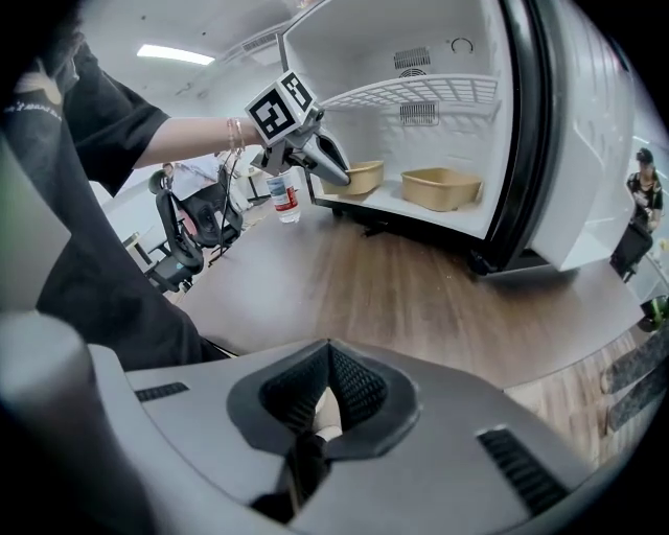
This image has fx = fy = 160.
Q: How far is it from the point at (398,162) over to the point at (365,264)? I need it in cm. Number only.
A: 34.2
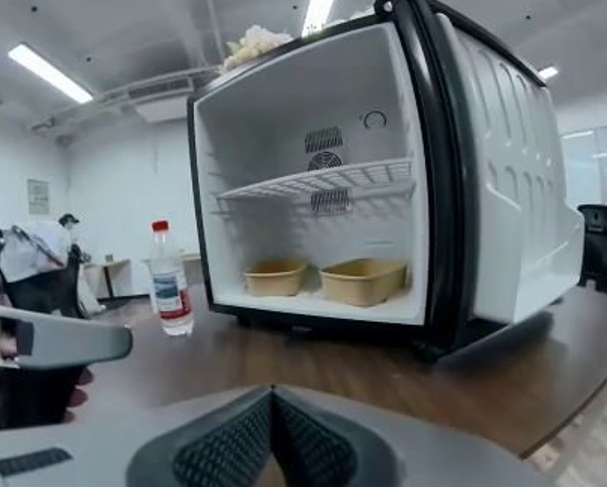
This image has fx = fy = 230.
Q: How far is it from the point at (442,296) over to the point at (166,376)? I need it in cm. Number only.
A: 37.8
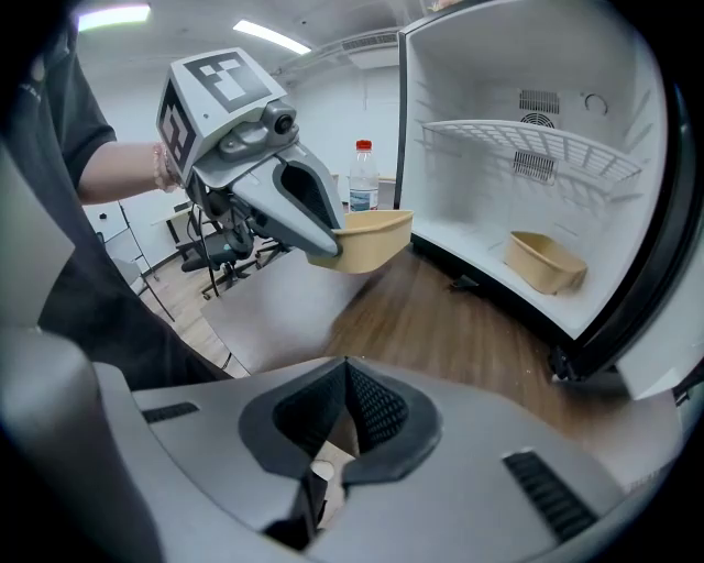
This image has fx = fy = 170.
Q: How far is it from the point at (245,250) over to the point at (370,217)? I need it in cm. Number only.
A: 124.2
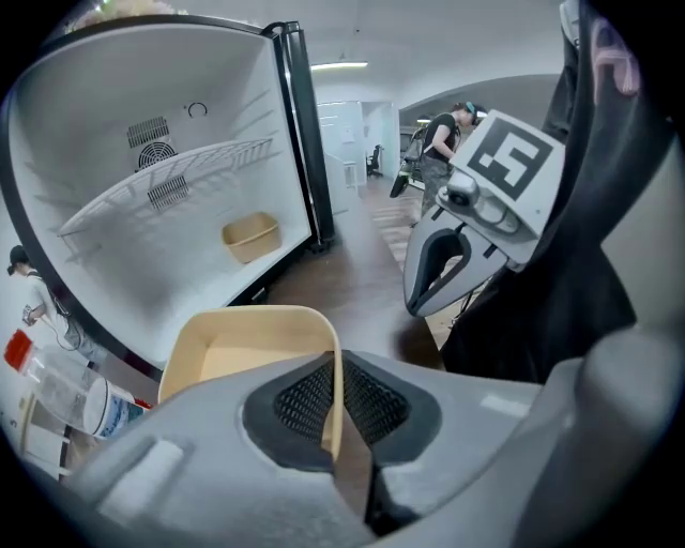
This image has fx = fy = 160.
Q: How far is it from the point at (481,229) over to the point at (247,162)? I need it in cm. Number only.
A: 44.7
